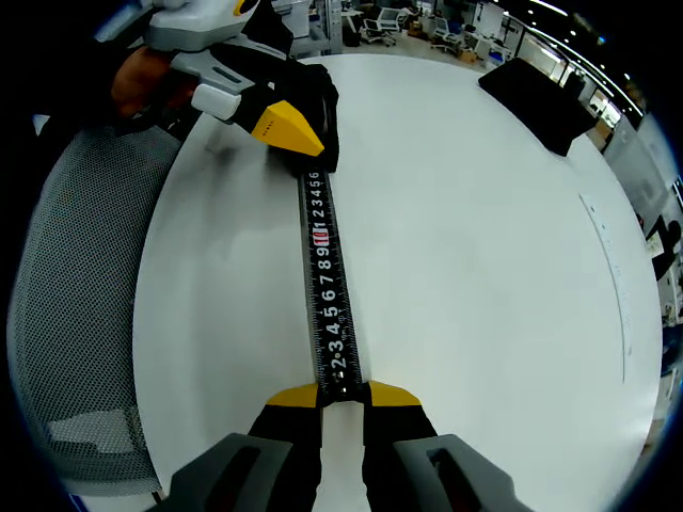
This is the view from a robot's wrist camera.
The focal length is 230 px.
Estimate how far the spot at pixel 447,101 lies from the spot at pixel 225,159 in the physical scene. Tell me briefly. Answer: Around 30.1 cm.
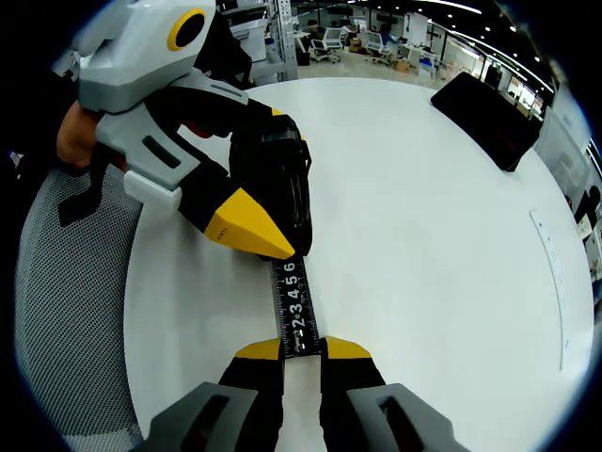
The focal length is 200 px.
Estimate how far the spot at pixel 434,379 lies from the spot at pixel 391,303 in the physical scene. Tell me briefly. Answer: Around 7.9 cm.
